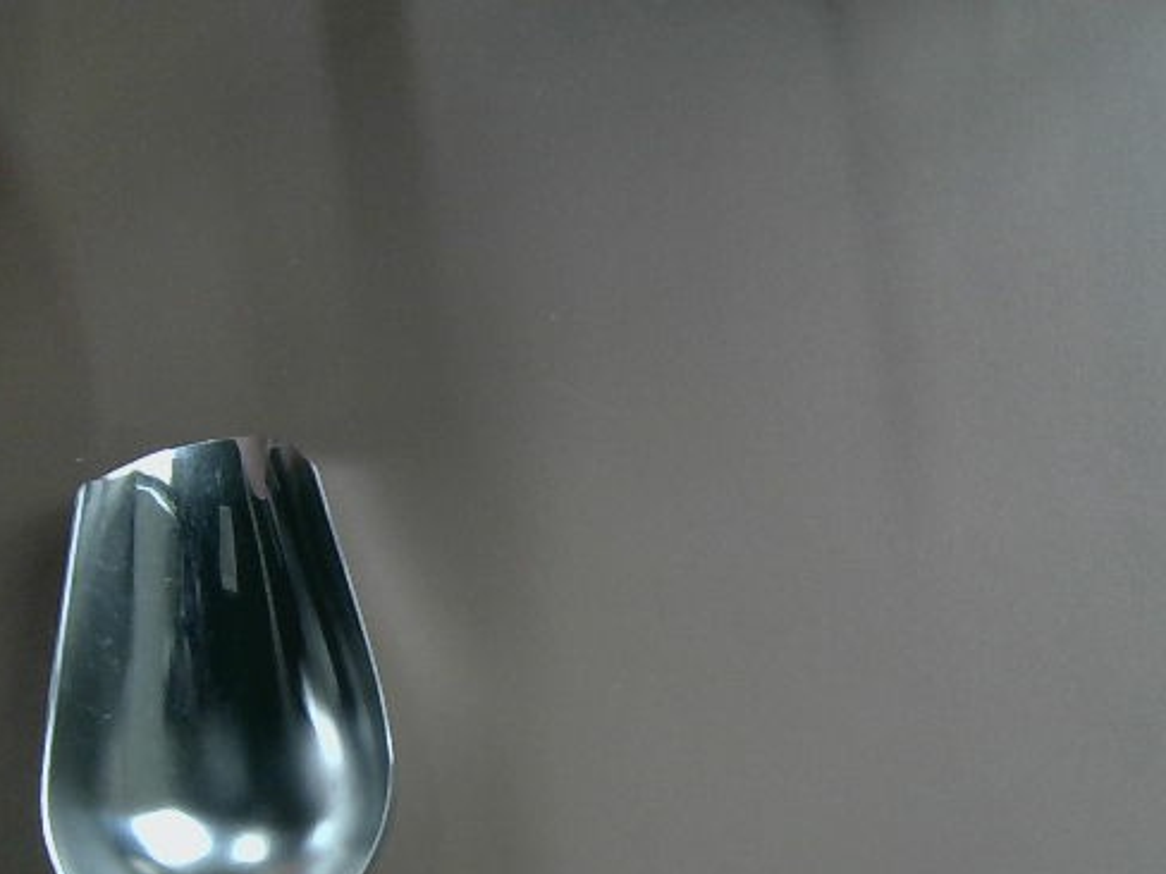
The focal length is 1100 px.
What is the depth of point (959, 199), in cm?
33.0
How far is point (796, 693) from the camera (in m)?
0.339
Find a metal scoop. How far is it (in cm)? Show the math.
Pixel: (216, 746)
Opposite edges: (45, 771), (387, 805)
Span in the image = √((387 − 45)² + (805 − 771)²) = 344 px
True span ≈ 9.2 cm
Depth = focal length × true span / span in the image = 1100 × 9.2 / 344 = 29.4 cm
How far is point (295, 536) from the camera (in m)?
0.321
